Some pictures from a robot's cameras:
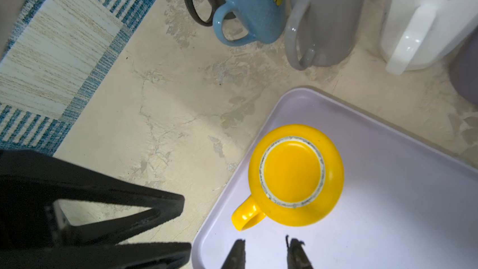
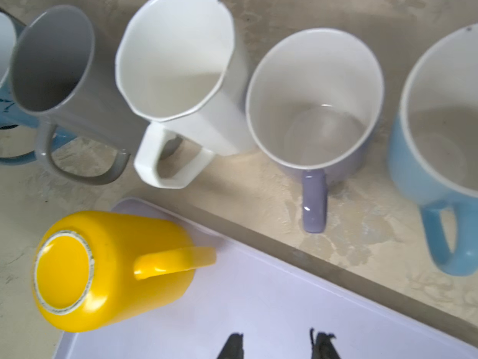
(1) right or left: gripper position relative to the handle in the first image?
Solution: left
